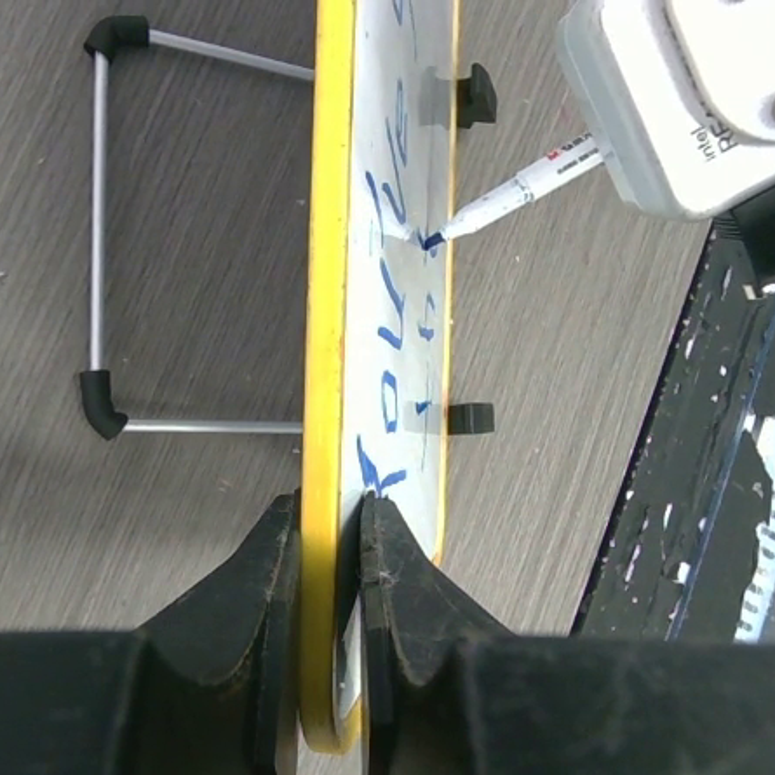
If the image centre were the origin and the x-axis pointed left, would the marker located at (570, 157)'s x value be negative or positive?
Answer: negative
To centre the marker located at (570, 157), which direction would be counterproductive to pan, left or right?
Answer: left
